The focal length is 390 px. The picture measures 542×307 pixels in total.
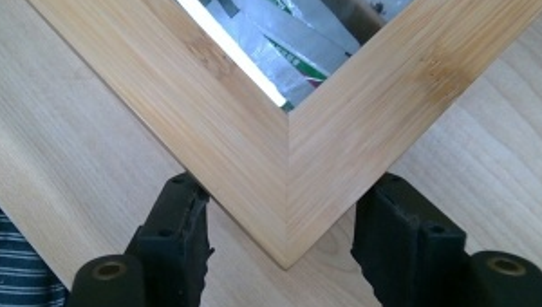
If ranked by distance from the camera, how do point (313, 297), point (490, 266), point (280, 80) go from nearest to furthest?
point (490, 266) → point (280, 80) → point (313, 297)

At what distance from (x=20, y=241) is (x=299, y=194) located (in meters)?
0.205

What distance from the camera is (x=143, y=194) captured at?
0.199 metres

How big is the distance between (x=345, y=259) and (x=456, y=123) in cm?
9.0

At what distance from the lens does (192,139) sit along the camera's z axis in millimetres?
81

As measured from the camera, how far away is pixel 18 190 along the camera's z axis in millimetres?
197

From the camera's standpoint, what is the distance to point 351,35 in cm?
13.9

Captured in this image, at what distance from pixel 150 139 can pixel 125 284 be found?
14.7cm

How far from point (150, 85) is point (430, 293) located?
0.069m

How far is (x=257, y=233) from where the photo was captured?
80mm

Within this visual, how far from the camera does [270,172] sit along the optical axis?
0.082 m

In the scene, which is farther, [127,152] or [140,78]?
[127,152]

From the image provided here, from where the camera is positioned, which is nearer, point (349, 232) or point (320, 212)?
point (320, 212)

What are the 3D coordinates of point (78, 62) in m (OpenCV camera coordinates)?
(-0.102, -0.048, 0.204)

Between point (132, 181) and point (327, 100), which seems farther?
point (132, 181)

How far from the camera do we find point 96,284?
0.202 ft

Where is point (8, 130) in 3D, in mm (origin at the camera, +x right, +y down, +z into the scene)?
(-139, -12, 200)

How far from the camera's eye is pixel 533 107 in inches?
8.27

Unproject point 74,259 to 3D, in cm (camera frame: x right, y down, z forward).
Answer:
(-10.1, 5.4, 19.4)

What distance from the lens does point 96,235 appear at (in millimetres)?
196

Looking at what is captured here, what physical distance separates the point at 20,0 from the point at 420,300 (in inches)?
9.32

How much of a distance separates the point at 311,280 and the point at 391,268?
0.122 m

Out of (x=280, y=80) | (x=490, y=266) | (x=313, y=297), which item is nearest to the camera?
(x=490, y=266)
